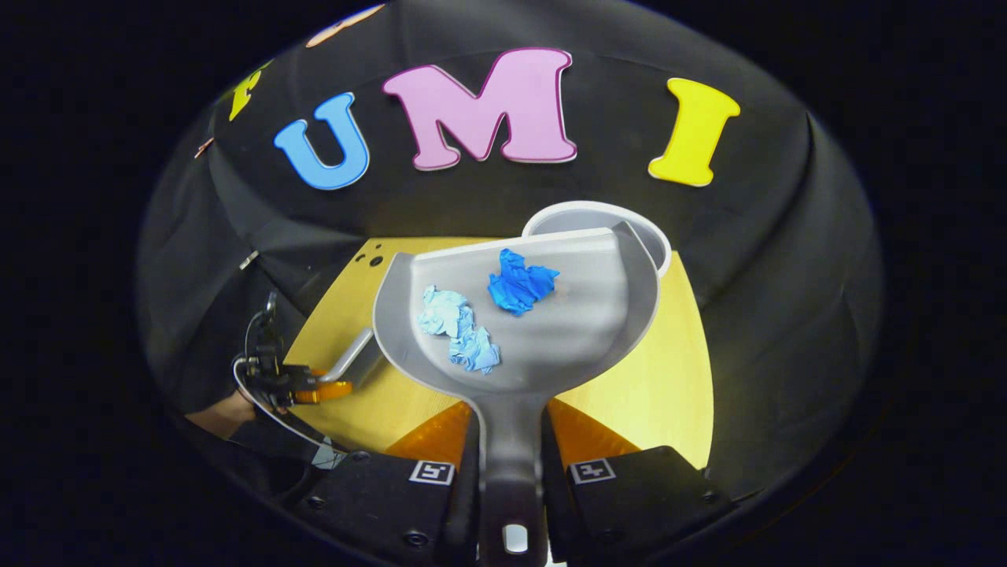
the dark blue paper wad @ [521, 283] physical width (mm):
45
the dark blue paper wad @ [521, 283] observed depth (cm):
18.7
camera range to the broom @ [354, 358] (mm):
338
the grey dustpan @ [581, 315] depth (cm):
17.1
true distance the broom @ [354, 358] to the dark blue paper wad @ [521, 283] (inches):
12.7
